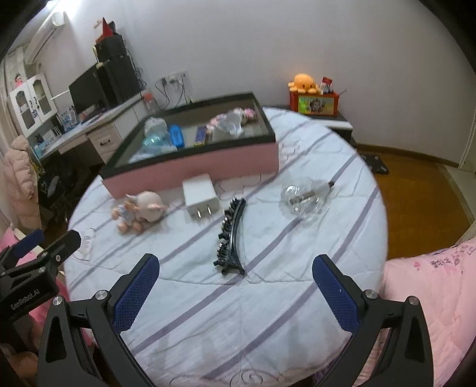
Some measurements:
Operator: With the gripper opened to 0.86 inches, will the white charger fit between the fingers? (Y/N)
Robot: N
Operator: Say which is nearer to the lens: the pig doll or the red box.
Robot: the pig doll
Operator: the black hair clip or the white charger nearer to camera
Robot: the black hair clip
